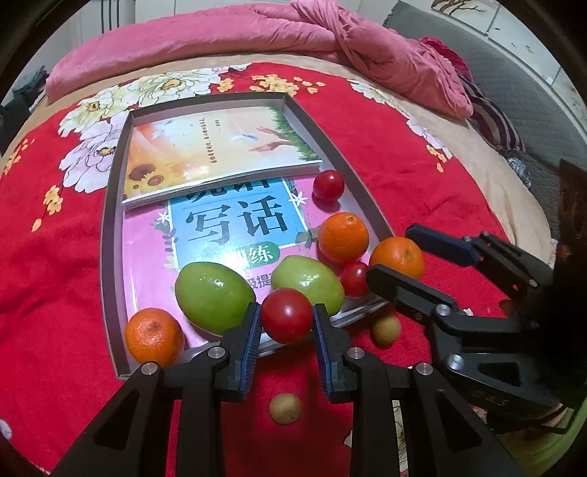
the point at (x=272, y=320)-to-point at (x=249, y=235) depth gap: 8.0 cm
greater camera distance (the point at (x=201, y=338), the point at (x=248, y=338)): The point at (x=201, y=338)
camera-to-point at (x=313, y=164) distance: 22.3 cm
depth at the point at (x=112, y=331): 10.3 cm
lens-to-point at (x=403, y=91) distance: 48.3 cm
